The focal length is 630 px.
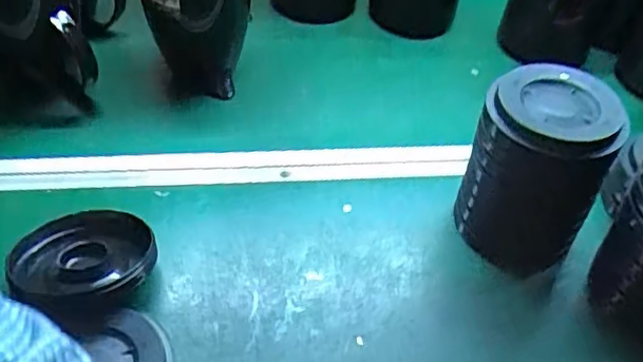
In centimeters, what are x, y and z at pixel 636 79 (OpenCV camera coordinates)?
(41.6, -13.4, 82.7)

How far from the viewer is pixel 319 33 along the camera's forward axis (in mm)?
869

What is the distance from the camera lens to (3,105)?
798mm

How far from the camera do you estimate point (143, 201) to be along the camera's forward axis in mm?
635

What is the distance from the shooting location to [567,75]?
0.577 meters

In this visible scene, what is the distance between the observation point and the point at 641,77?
2.674 feet

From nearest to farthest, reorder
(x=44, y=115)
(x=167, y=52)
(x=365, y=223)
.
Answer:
1. (x=365, y=223)
2. (x=44, y=115)
3. (x=167, y=52)

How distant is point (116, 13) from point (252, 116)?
0.212 m

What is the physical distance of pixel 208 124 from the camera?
79.6 cm

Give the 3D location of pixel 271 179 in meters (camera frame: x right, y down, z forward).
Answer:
(-0.054, -0.001, 0.686)

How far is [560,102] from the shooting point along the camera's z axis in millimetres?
570

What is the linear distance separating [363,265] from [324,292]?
0.049 m

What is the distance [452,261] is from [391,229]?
6.9 centimetres

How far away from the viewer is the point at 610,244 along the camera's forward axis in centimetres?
60.7

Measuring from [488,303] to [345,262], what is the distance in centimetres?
13.9

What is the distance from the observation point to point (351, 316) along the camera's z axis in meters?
0.576

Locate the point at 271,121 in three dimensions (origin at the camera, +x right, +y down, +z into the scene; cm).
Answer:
(-6.8, -8.1, 86.0)

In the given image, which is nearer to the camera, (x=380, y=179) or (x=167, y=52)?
(x=380, y=179)

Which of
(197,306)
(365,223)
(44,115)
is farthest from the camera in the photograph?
(44,115)

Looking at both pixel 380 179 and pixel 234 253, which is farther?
pixel 380 179

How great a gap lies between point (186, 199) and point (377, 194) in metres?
0.204

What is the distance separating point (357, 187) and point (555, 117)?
0.223 metres

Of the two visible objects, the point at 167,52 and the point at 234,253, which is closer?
the point at 234,253
